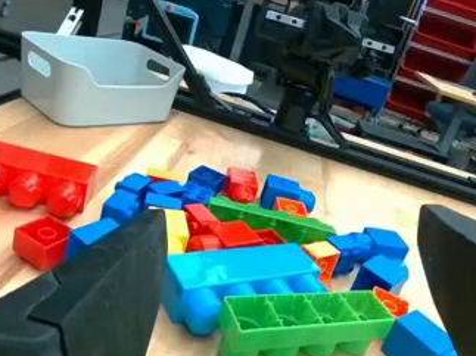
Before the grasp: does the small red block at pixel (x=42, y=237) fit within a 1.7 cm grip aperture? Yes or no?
No
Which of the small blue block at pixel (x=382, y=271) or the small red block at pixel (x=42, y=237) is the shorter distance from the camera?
small red block
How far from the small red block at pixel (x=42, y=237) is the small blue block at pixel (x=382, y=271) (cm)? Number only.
28.2
